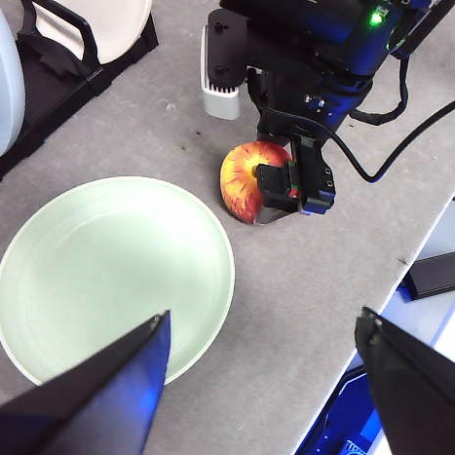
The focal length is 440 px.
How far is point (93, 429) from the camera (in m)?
0.084
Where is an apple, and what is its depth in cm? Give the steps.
Location: (242, 195)
Edge pixels: (228, 209), (267, 142)
Size in pixels = √((267 − 228)² + (209 − 142)²) = 78 px
Physical size ≈ 7.0 cm
Depth = focal length × physical size ÷ size in pixels = 440 × 7.0 ÷ 78 = 39.5 cm
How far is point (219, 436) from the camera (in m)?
0.358
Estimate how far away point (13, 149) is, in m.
0.443
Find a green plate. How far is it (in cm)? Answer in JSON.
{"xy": [120, 250], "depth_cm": 42.0}
